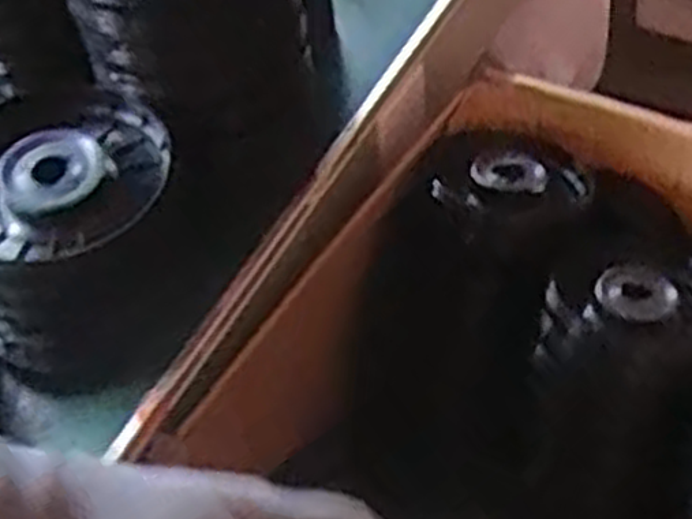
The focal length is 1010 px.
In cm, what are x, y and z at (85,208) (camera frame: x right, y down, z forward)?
(-14.6, -2.9, 58.7)

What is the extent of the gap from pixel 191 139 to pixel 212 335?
0.449 ft

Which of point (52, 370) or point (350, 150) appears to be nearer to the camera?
point (52, 370)

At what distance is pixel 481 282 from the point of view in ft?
2.55

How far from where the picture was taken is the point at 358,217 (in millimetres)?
768

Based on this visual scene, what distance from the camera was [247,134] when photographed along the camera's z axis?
708 mm

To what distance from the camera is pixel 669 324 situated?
725 mm

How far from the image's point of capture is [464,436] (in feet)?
2.45

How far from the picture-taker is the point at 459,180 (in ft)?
2.62

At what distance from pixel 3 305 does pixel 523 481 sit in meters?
0.38

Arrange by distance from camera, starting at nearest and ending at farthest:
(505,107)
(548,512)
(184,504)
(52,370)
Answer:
1. (184,504)
2. (52,370)
3. (548,512)
4. (505,107)

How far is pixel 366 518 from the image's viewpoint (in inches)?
14.96

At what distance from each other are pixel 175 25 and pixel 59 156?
10.6cm

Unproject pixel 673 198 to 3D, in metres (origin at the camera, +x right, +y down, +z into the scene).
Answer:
(0.273, -0.051, 0.827)

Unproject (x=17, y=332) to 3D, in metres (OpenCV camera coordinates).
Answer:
(-0.191, 0.043, 0.607)

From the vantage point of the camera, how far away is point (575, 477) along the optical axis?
0.73 metres

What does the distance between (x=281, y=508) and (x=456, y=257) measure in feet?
1.45

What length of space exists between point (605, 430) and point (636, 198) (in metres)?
0.18

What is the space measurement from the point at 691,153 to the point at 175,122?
41.0 cm

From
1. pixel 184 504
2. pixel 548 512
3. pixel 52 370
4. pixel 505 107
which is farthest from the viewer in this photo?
pixel 505 107

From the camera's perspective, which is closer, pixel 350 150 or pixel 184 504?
pixel 184 504

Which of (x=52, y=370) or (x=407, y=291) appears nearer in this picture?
(x=52, y=370)

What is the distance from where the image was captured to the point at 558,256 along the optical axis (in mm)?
770
